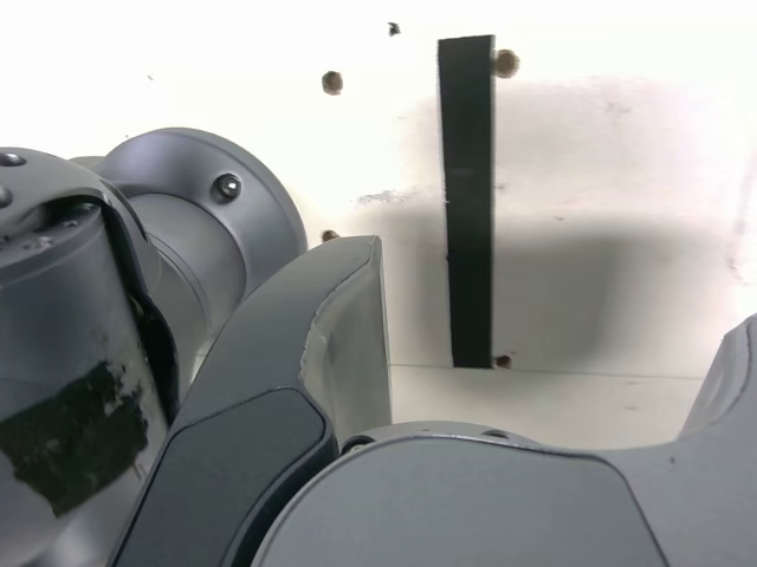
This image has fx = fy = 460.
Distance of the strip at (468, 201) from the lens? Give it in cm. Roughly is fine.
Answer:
19
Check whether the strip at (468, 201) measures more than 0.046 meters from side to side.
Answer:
no
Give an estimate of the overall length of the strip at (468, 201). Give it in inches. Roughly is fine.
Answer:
6
